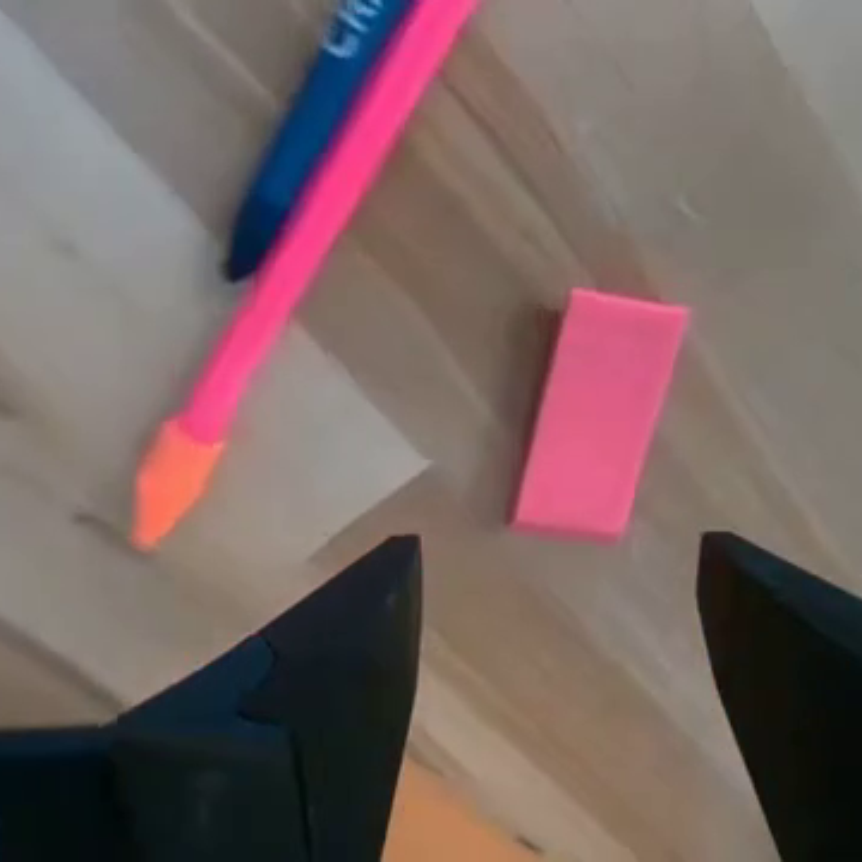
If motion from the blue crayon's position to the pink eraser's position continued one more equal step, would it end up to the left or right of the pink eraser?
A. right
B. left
A
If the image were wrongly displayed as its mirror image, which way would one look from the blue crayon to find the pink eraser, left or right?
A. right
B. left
B
